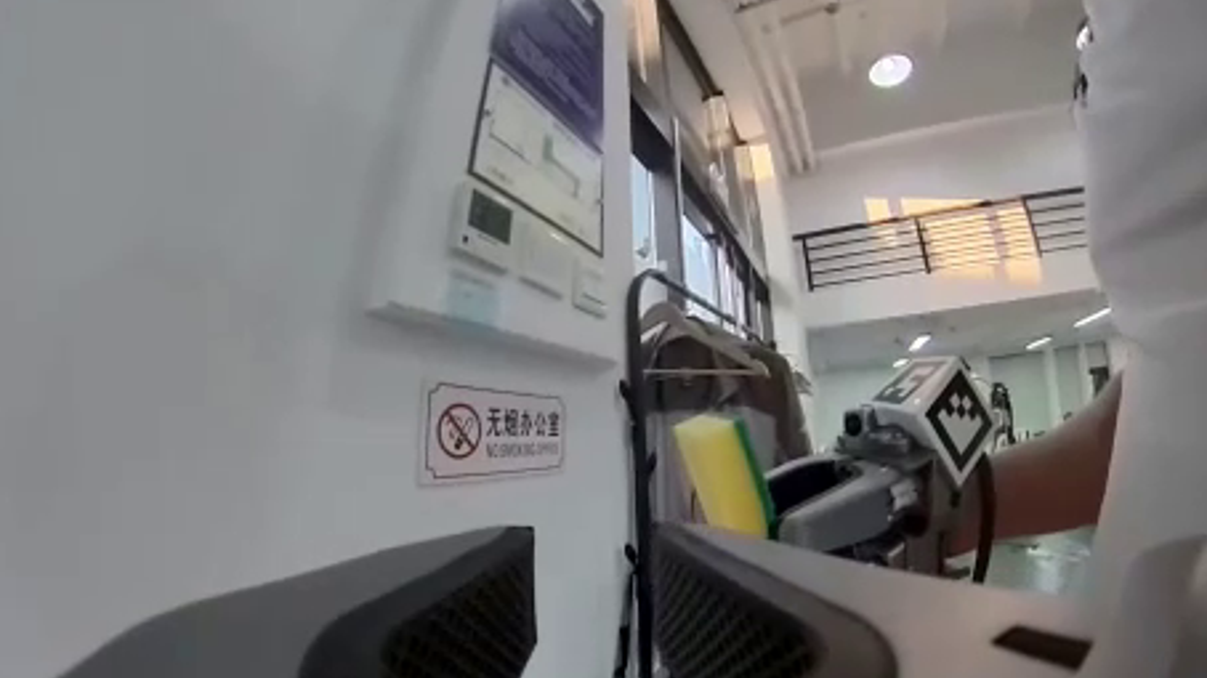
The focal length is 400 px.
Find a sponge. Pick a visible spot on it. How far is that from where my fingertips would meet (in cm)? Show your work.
Where the fingertips would meet: pixel (618, 507), depth ≈ 11.0 cm
Sponge: pixel (735, 490), depth ≈ 18.9 cm
Ahead = object depth - fingertip depth = 18.9 - 11.0 = 7.9 cm
Right of the fingertips ≈ 6.5 cm
Down from the fingertips ≈ 3.2 cm
Straight-line distance = √(ahead² + right² + down²) = √(7.9² + 6.5² + 3.2²) = 10.7 cm
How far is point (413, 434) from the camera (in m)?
0.41
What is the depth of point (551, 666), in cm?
48.0
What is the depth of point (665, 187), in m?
2.00
